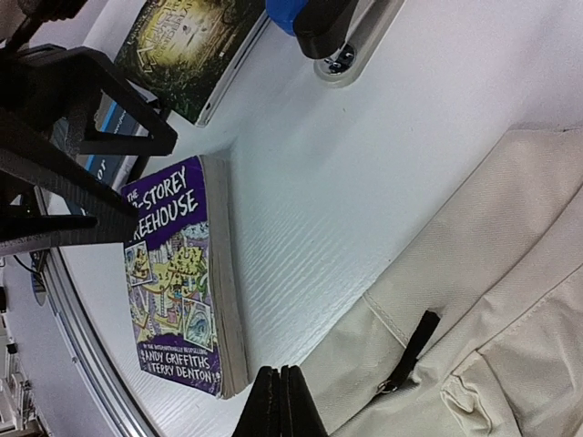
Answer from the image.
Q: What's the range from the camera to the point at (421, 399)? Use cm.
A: 15.5 cm
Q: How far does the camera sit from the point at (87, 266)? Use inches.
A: 14.7 in
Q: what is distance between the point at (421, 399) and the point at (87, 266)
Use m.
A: 0.418 m
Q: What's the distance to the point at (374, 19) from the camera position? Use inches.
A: 7.6 in
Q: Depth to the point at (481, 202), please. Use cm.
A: 14.9 cm
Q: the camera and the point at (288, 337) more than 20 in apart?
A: Nope
